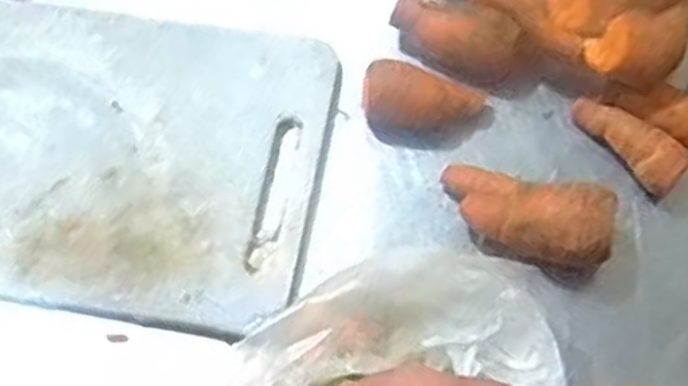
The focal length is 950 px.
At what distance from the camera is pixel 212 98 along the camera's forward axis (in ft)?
2.255

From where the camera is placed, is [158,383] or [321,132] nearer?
[158,383]

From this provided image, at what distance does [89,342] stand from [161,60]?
8.66 inches

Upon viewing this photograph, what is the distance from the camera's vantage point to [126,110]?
677 millimetres

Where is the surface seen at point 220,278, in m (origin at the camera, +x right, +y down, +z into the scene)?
(-0.083, 0.057, 0.623)

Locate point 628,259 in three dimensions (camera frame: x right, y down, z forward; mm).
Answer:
(186, 45, 651)

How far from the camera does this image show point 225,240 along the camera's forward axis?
2.083 ft

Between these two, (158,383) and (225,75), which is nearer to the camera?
(158,383)

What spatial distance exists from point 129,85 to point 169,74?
3.1 cm

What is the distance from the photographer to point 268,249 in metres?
0.641

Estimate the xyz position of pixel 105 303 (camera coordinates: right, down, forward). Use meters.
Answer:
(-0.160, 0.074, 0.617)

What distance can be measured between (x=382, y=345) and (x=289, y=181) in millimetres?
143

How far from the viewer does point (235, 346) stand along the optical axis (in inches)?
23.91

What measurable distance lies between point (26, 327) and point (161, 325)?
0.092m

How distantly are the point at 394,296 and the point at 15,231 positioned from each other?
0.867 ft

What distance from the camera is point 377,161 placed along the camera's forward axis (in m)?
0.673

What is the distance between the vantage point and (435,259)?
587mm

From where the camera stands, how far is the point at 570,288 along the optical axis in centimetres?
63.2

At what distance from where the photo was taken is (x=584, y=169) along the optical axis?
2.247ft

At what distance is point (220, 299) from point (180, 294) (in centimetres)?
2.7
